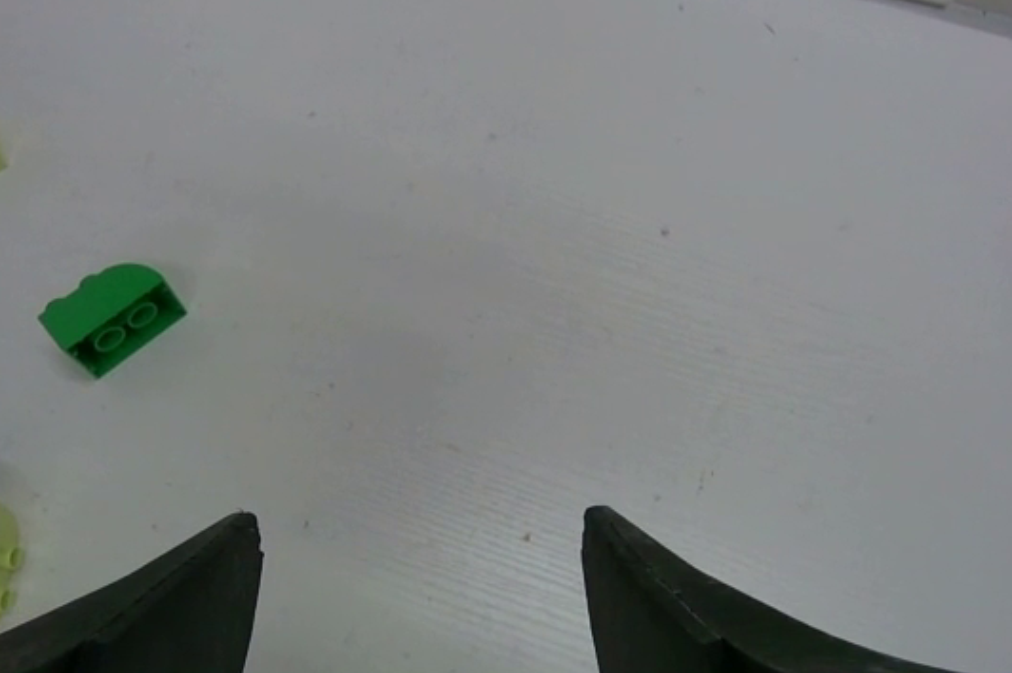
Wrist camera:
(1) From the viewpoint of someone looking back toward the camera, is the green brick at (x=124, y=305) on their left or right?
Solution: right
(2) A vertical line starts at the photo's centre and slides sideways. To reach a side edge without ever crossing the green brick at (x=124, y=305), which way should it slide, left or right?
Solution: right
